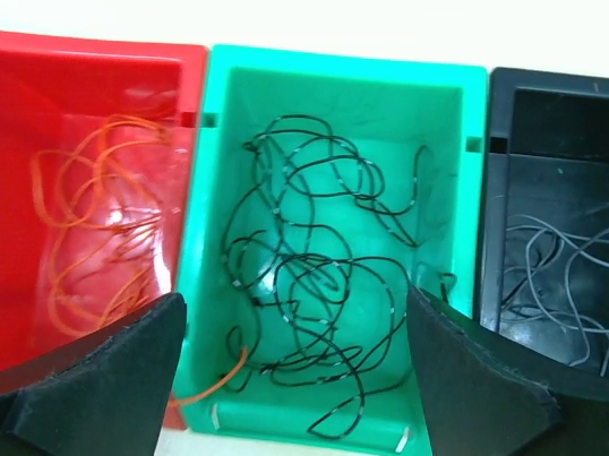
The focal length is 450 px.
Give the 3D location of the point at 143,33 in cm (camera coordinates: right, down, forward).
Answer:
(-10.0, -12.1, 28.2)

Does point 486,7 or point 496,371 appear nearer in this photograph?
point 496,371

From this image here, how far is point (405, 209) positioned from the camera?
0.834ft

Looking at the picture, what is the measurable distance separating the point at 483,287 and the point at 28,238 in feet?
0.77

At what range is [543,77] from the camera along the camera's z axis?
7.33 inches

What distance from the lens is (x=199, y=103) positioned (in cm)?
19.3

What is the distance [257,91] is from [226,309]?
4.22 inches

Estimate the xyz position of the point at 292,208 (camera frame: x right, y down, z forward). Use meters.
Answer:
(-0.007, -0.011, 0.258)

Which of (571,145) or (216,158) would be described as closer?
(216,158)

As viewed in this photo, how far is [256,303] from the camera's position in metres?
0.25

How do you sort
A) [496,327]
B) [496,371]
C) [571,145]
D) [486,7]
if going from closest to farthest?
[496,371] → [496,327] → [571,145] → [486,7]

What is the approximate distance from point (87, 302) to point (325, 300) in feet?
0.45

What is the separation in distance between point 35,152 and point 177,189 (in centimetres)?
11.6

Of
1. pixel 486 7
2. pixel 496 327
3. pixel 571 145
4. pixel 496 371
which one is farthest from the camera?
pixel 486 7

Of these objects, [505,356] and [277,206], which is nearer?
[505,356]

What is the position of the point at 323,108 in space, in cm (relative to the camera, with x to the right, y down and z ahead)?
(0.9, -5.9, 22.4)

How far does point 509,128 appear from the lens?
184 mm

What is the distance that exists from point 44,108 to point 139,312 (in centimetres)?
18.8

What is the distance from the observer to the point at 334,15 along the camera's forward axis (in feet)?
0.91

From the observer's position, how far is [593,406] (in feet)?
0.16

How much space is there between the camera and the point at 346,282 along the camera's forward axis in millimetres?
251

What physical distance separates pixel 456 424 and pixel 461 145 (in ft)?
0.40

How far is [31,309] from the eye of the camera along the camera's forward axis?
0.825ft
